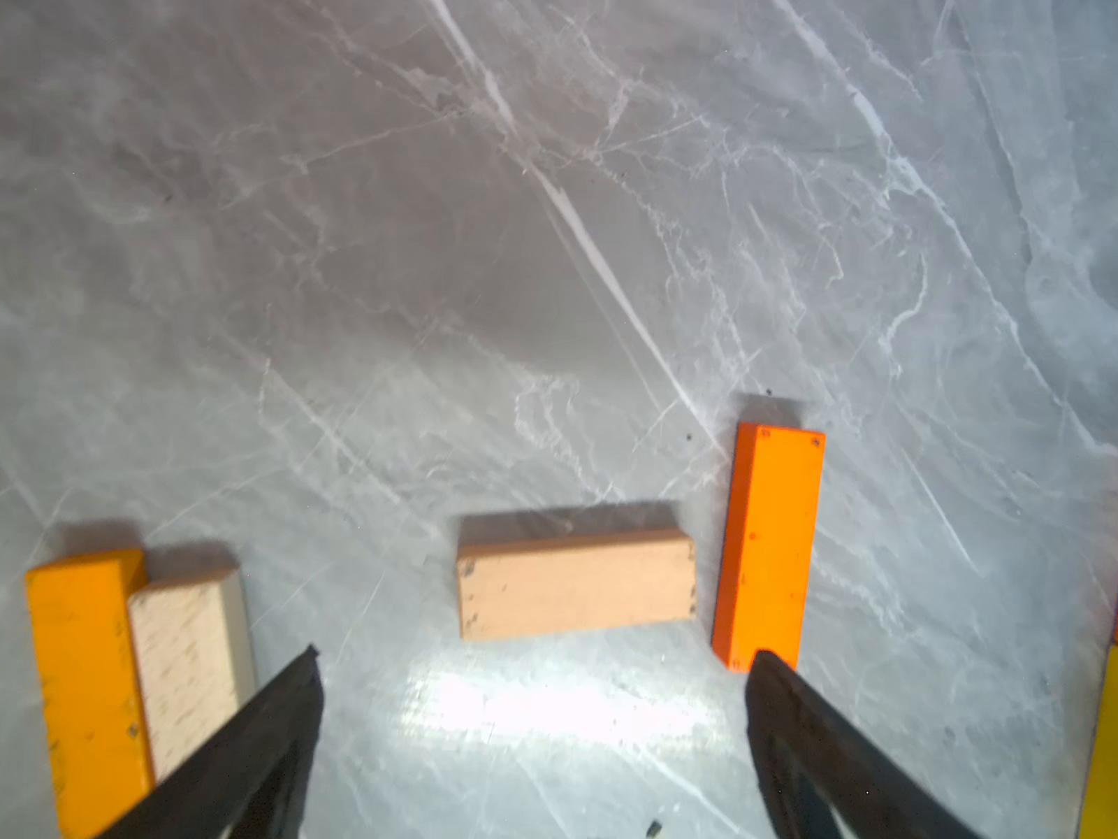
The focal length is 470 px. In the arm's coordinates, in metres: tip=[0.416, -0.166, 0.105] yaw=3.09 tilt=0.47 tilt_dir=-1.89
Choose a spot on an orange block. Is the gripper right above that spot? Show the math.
Orange block: at (779, 456)
Where the gripper would land: (510, 559)
Offset right in the image ≈ 0.102 m
Offset up in the image ≈ 0.033 m
Image right, in the arm's axes = (cos(yaw), sin(yaw)) = (cos(3.09), sin(3.09)) = (-0.999, 0.052)
Image up, in the arm's axes = (-sin(yaw), cos(yaw)) = (-0.052, -0.999)
Move = offset right × image right + offset up × image up = 0.102 × (-0.999, 0.052) + 0.033 × (-0.052, -0.999) = (-0.104, -0.028) m
Target = tip + move = (0.416, -0.166) + (-0.104, -0.028) = (0.312, -0.194) m
Distance to move = √((-0.104)² + (-0.028)²) = 0.108 m
Lined up (within 0.02 m)? 0.108 ≥ 0.02, so no
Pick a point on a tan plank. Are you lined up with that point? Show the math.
Tan plank: at (541, 586)
Where the gripper would land: (510, 559)
Offset right in the image ≈ 0.012 m
Offset up in the image ≈ -0.010 m
Image right, in the arm's axes = (cos(yaw), sin(yaw)) = (cos(3.09), sin(3.09)) = (-0.999, 0.052)
Image up, in the arm's axes = (-sin(yaw), cos(yaw)) = (-0.052, -0.999)
Move = offset right × image right + offset up × image up = 0.012 × (-0.999, 0.052) + (-0.010) × (-0.052, -0.999) = (-0.011, 0.011) m
Target = tip + move = (0.416, -0.166) + (-0.011, 0.011) = (0.405, -0.155) m
Distance to move = √((-0.011)² + 0.011²) = 0.016 m
Lined up (within 0.02 m)? 0.016 < 0.02, so yes
